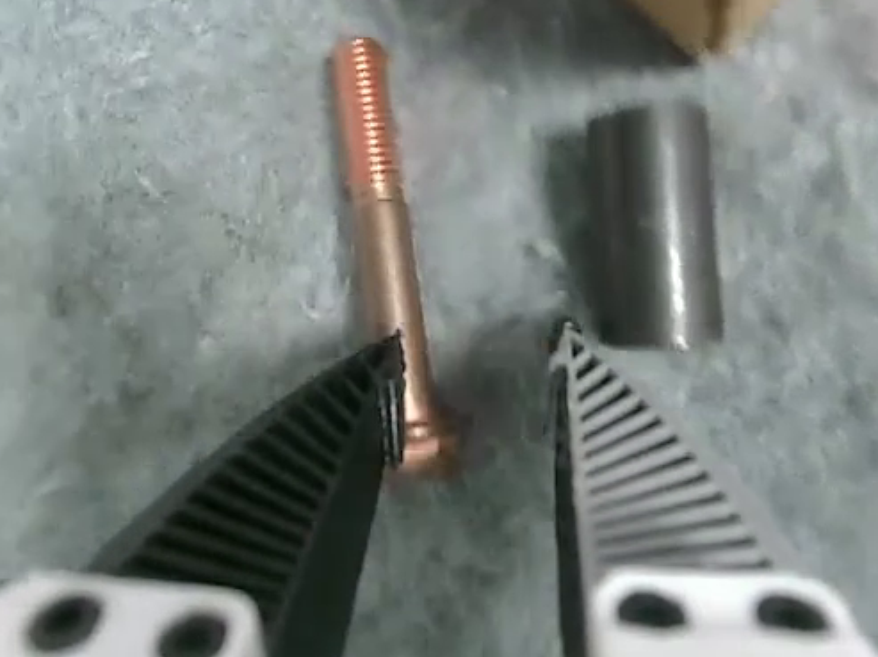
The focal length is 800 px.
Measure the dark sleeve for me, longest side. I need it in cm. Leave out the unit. 3.5
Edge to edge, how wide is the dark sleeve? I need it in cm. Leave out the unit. 2.2
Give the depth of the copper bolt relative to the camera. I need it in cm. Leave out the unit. 13.6
